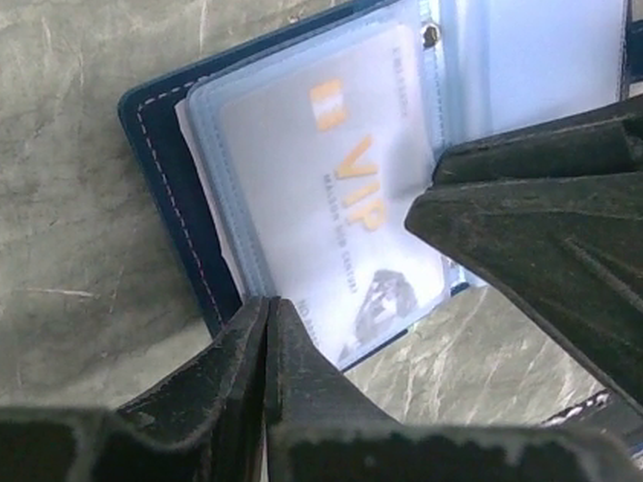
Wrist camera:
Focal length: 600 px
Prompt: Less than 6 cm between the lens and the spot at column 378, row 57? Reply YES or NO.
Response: NO

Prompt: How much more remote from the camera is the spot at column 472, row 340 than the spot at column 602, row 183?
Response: Depth-wise, the spot at column 472, row 340 exceeds the spot at column 602, row 183 by 10.5 cm.

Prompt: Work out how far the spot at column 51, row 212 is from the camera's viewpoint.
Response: The scene depth at the spot at column 51, row 212 is 12.3 cm.

